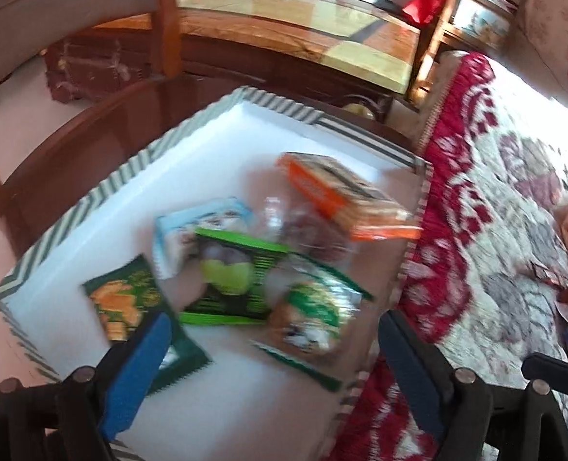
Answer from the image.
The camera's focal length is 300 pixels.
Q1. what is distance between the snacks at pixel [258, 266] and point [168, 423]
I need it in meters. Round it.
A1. 0.11 m

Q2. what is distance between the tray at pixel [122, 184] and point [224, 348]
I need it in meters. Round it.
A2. 0.15 m

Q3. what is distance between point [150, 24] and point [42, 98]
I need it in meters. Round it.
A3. 1.34 m

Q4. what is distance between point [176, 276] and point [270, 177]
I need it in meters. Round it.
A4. 0.13 m

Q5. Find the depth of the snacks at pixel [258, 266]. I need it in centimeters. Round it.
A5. 17 cm

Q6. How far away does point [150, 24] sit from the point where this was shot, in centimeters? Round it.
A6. 32 cm

